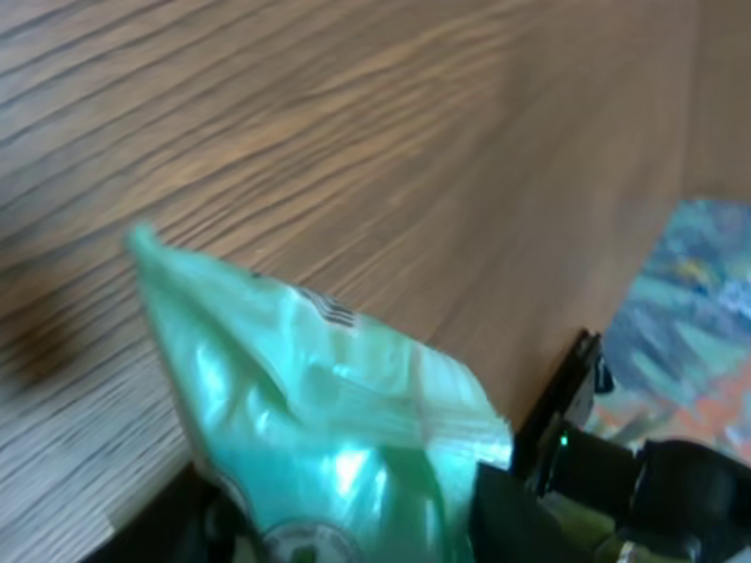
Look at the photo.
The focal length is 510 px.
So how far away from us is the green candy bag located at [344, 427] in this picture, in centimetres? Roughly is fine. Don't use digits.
Seven centimetres.

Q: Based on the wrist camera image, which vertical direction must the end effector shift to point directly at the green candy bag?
Up.

